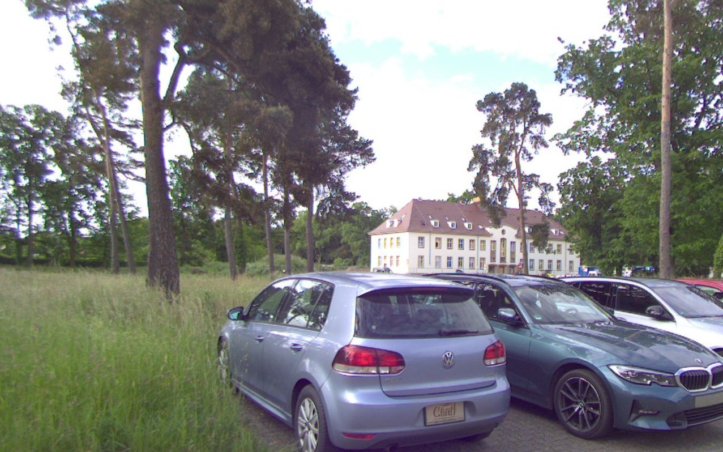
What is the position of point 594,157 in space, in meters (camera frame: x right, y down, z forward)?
(32.38, -9.16, 75.96)

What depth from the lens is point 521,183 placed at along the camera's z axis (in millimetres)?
62421

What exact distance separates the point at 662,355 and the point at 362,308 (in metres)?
2.75

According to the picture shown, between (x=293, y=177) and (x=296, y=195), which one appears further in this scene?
(x=293, y=177)

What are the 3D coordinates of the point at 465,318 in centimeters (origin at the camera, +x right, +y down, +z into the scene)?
(88, 75, 462)

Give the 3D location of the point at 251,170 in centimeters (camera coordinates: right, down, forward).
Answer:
(-1064, -509, 5598)

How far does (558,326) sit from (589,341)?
1.16ft

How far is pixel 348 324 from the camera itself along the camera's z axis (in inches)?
159

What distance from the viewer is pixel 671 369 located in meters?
4.79

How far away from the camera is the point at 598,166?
251 ft

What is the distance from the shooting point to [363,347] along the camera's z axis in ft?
12.6

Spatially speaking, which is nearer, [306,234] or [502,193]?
[306,234]

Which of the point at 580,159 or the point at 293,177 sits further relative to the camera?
the point at 580,159

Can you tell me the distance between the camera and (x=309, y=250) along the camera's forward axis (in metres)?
50.4

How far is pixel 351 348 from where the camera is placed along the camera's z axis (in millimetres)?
3966

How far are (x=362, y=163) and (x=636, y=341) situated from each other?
153 feet

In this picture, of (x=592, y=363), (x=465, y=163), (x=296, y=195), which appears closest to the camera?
(x=592, y=363)

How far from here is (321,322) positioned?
4.27 m

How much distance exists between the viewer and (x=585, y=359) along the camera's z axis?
503 centimetres

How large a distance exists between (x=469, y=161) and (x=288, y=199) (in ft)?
173

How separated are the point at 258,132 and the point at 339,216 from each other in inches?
1709

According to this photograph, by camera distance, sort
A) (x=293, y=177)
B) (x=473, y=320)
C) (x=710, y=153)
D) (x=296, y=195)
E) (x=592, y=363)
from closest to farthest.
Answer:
1. (x=473, y=320)
2. (x=592, y=363)
3. (x=296, y=195)
4. (x=293, y=177)
5. (x=710, y=153)

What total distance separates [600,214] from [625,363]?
79032 mm
